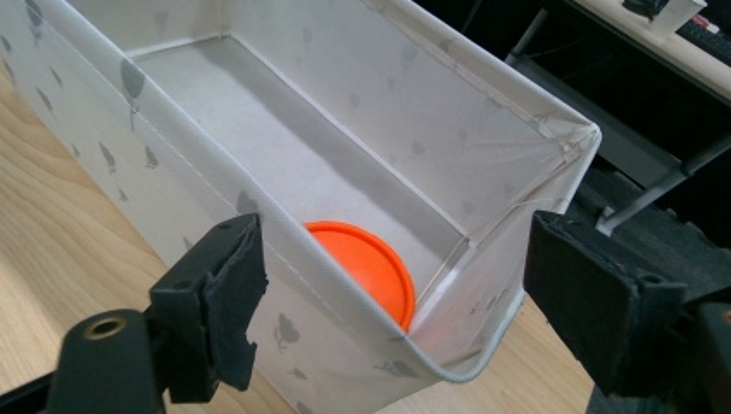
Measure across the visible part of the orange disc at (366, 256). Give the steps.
Real span ~ 12.2 cm
Opposite edges: (332, 221), (415, 307)
Span in pixels = sqrt((415 - 332)**2 + (307 - 221)**2) = 120 px
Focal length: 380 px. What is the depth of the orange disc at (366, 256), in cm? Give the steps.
Depth = focal length * real span / span in pixels = 380 * 12.2 / 120 = 38.6 cm
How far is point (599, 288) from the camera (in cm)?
7.1
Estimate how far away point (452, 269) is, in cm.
41.9
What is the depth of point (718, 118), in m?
0.823
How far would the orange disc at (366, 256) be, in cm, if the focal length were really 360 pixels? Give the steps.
Depth = focal length * real span / span in pixels = 360 * 12.2 / 120 = 36.6 cm
